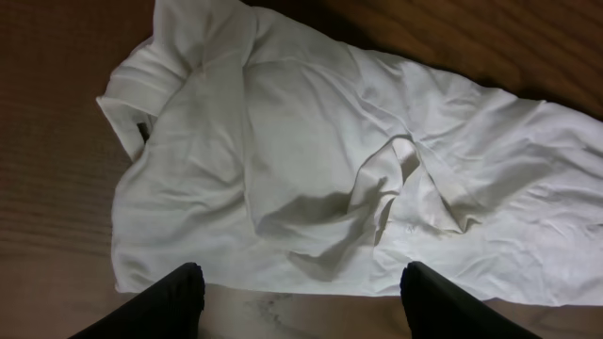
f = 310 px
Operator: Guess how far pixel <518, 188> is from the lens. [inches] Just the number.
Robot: 10
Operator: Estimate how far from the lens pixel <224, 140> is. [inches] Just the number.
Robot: 7
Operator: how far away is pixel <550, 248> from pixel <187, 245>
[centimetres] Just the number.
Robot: 34
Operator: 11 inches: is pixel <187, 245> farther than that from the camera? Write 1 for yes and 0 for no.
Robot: 0
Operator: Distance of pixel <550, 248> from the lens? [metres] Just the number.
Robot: 0.31
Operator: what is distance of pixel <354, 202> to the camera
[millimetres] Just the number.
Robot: 215
